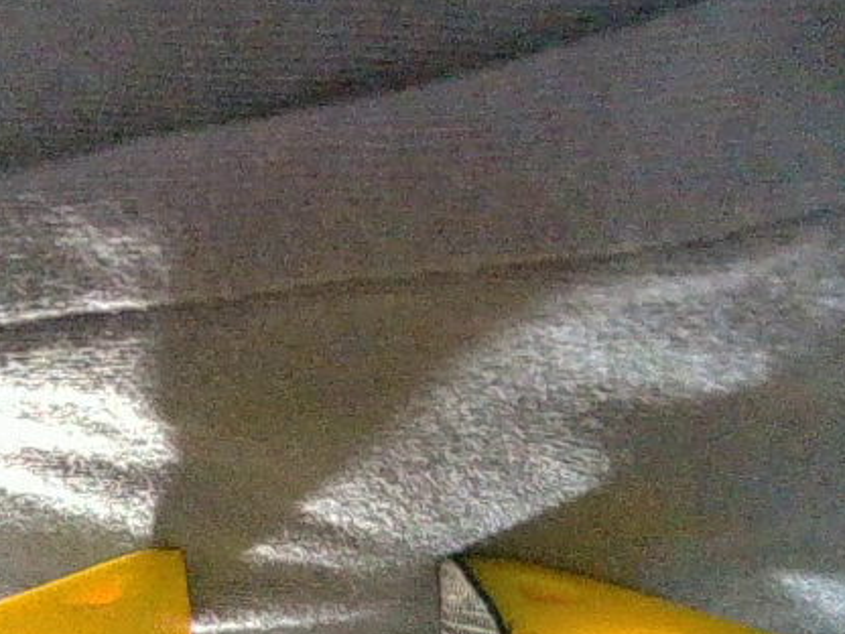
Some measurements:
Question: how far should the hand go to the side and up or down to be in front of the fabric at pixel x=604, y=301
(A) left by 2.5cm; up by 4.0cm
(B) left by 2.5cm; down by 4.0cm
(C) right by 2.5cm; up by 4.0cm
(D) right by 2.5cm; down by 4.0cm
Answer: (C)

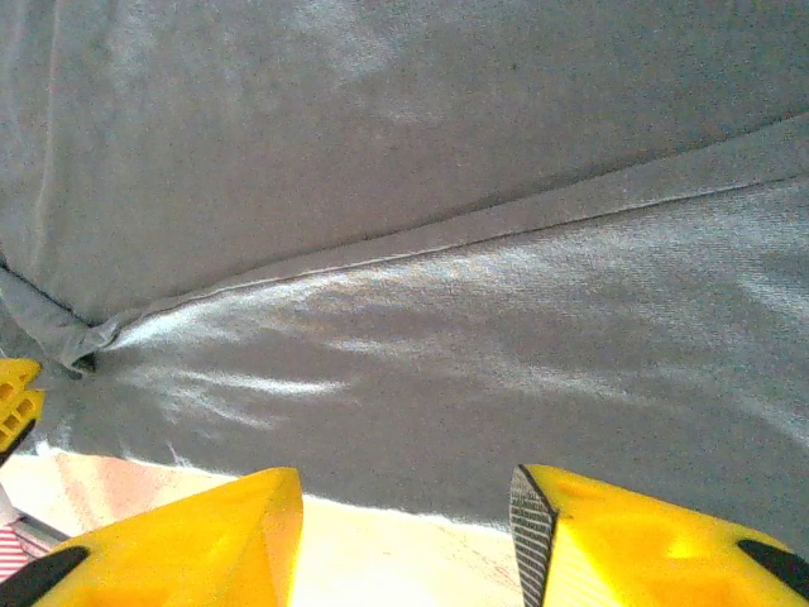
Question: how far should the hand go to the side and up or down to be in front of the fabric at pixel x=400, y=252
(Unit: centimetres)
Answer: Left by 0.2cm; up by 0.8cm

